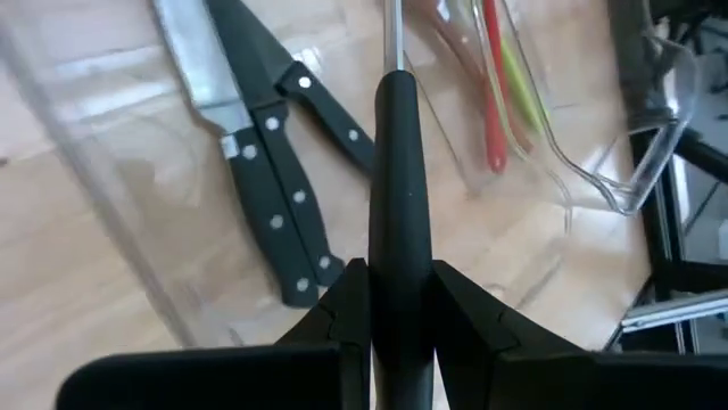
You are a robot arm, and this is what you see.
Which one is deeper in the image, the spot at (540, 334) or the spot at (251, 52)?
the spot at (251, 52)
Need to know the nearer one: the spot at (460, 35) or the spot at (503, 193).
the spot at (460, 35)
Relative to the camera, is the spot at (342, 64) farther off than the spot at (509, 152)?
no
